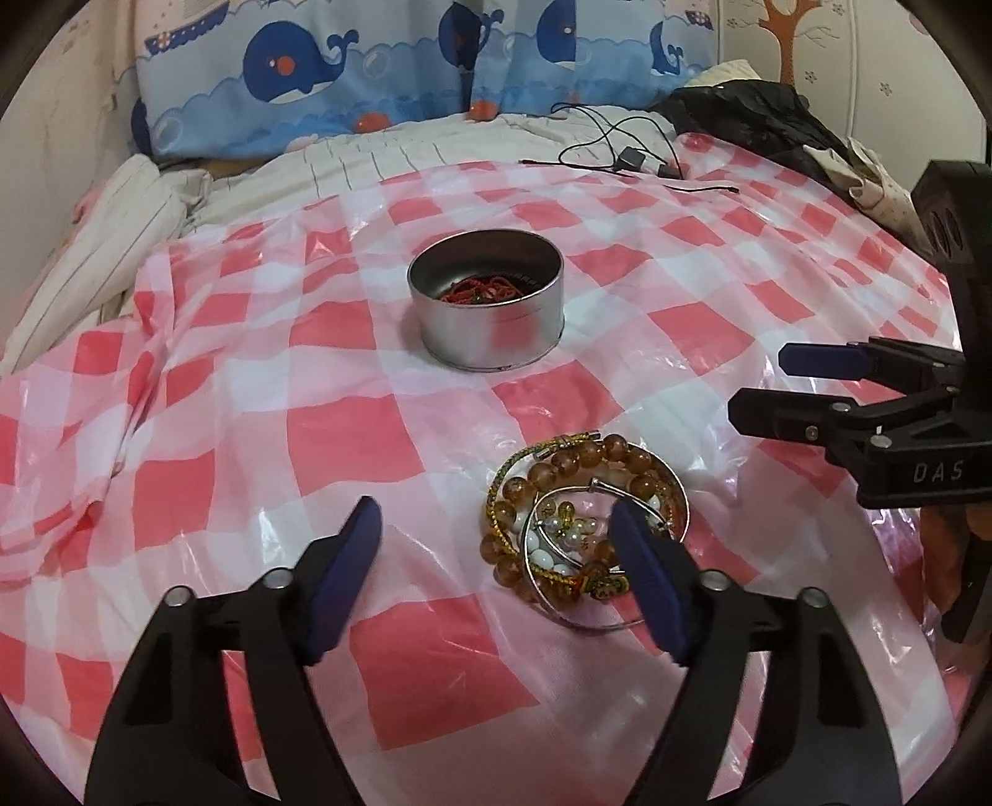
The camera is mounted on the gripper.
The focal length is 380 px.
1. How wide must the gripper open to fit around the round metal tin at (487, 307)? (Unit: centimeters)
Best guess: 8.6 cm.
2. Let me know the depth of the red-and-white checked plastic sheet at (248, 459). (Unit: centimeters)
The red-and-white checked plastic sheet at (248, 459) sits about 14.7 cm away.
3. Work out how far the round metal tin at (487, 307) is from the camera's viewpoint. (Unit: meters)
Its depth is about 0.197 m.
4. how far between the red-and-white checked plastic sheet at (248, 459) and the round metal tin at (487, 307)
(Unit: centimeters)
Close to 14.1 cm.
